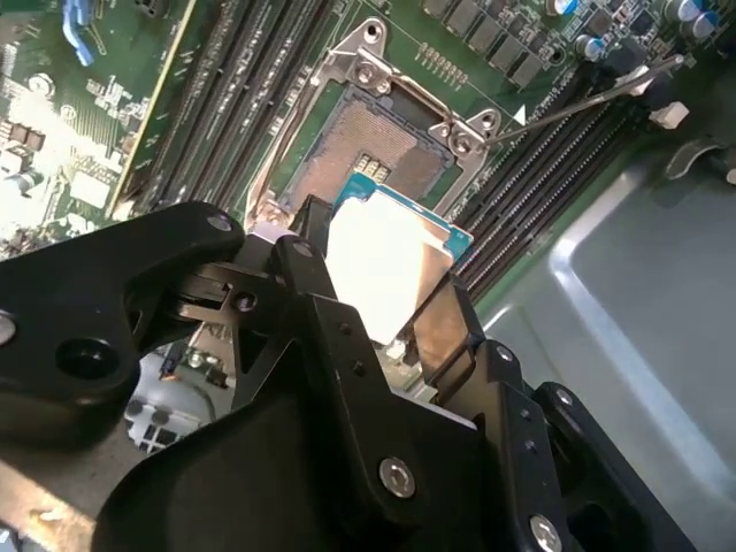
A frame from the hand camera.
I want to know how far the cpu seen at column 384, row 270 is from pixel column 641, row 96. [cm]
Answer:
approx 11.5cm
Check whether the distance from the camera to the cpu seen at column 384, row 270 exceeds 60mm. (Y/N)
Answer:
Y
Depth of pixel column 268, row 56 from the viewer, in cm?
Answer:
Estimated at 16.4cm.
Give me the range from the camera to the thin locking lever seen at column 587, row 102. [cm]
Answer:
15.9cm from the camera.
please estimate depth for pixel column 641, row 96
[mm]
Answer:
The depth is 164mm.
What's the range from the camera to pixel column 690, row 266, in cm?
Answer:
It's about 15.2cm away.
